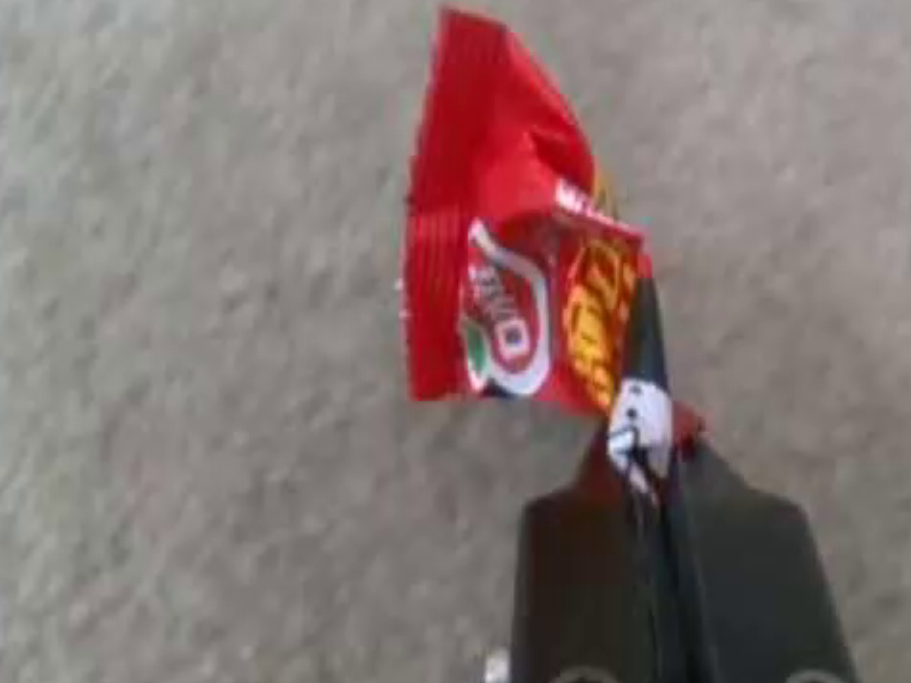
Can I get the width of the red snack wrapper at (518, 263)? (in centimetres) Around 2.9 cm across.
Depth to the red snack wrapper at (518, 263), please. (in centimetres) Approximately 12.8 cm.
